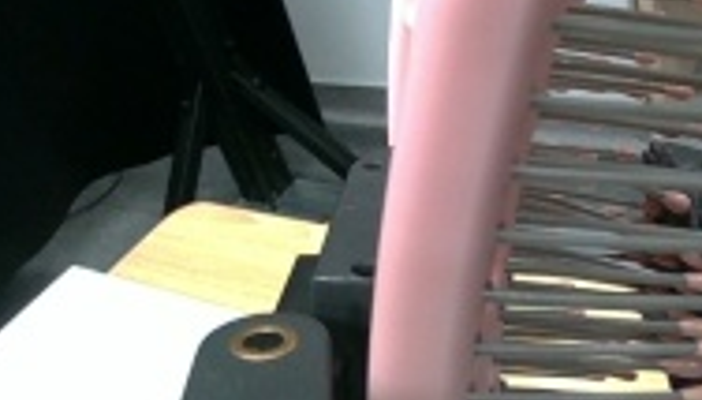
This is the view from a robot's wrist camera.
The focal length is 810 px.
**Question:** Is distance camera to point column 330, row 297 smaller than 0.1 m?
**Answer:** Yes

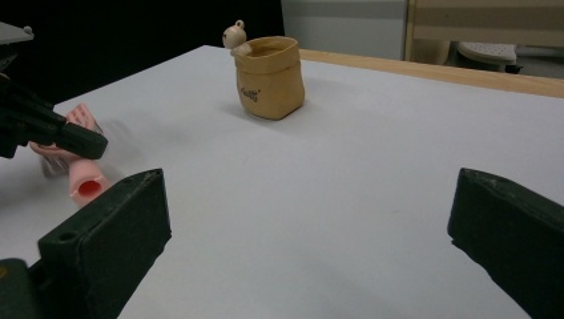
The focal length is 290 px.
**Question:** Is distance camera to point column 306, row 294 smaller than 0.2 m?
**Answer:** Yes

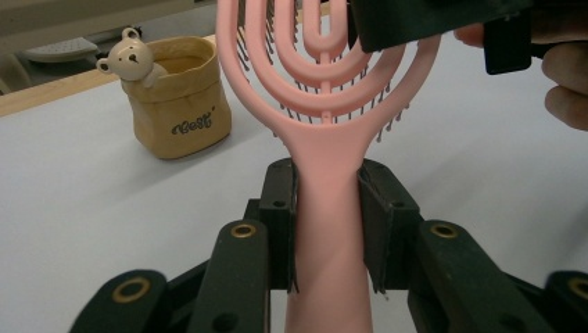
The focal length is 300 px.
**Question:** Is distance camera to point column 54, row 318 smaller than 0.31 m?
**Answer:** Yes

